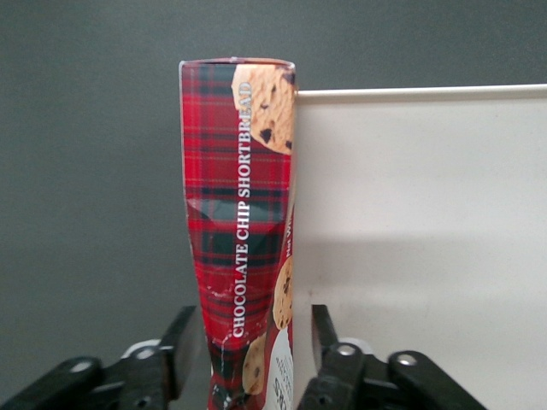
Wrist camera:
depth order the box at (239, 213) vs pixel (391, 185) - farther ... pixel (391, 185)
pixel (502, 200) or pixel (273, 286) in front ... pixel (273, 286)
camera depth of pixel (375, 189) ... 20.3 cm
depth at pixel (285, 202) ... 12.3 cm
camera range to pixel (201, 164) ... 12.0 cm
